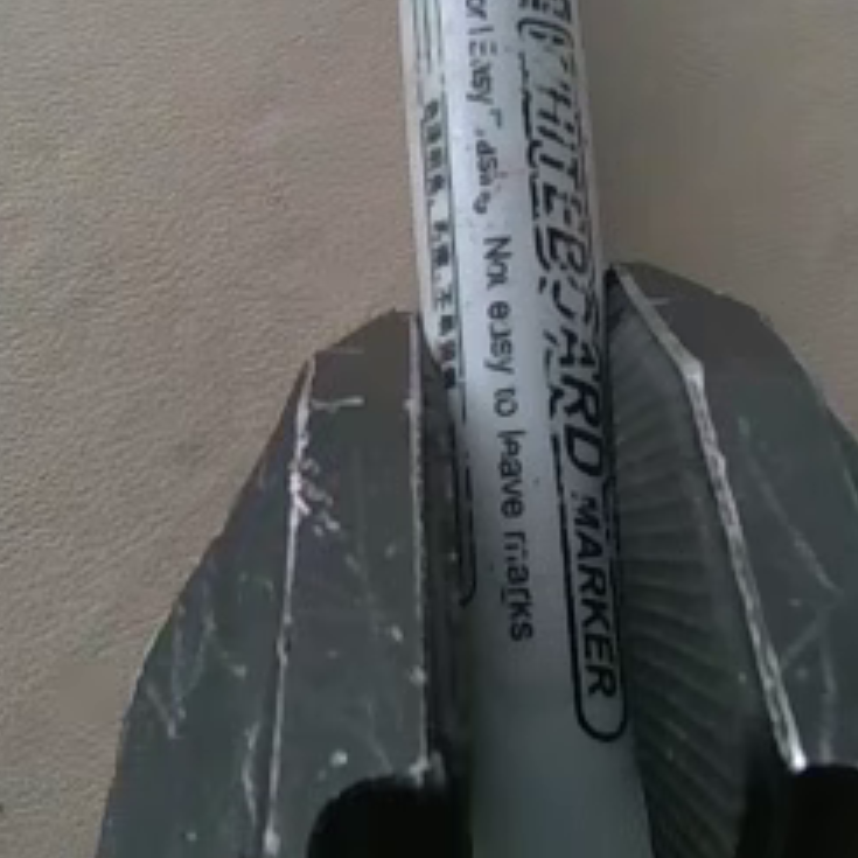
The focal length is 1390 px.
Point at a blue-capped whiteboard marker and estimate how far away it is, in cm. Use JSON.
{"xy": [492, 29], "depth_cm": 10.2}
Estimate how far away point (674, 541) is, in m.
0.075
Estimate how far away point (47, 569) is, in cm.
9.7
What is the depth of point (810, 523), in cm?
6.7
